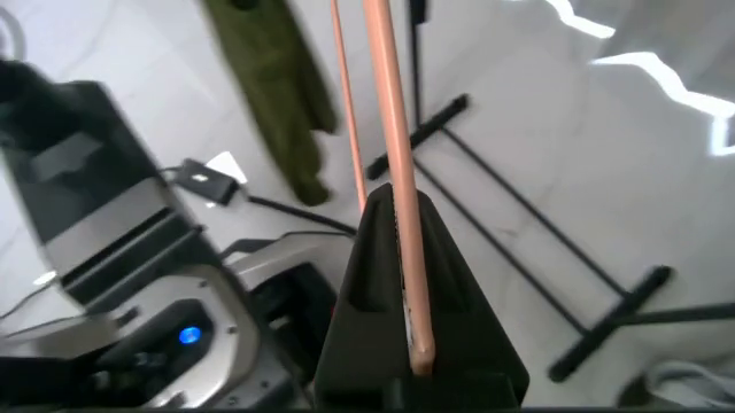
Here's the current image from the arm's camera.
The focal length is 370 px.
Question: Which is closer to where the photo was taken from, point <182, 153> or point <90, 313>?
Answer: point <90, 313>

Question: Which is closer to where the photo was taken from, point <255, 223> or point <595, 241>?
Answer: point <595, 241>

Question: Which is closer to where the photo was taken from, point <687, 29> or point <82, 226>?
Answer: point <82, 226>

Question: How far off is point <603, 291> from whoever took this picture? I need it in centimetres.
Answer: 95.7 cm

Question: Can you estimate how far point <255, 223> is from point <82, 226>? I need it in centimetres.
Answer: 74.9 cm

